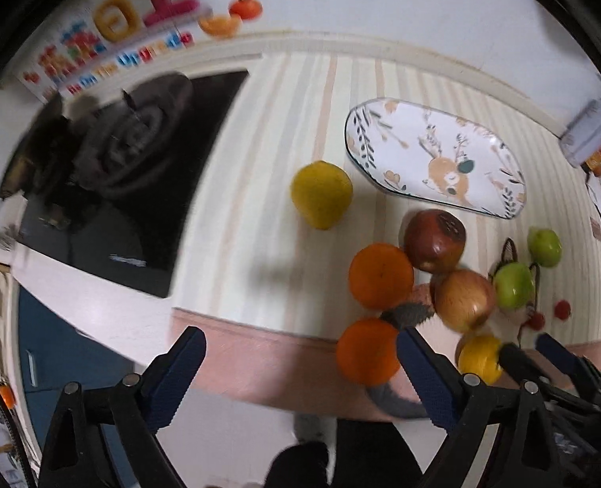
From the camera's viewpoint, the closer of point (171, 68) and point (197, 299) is point (197, 299).
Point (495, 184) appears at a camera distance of 0.263 meters.
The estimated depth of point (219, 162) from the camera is 0.306 meters.
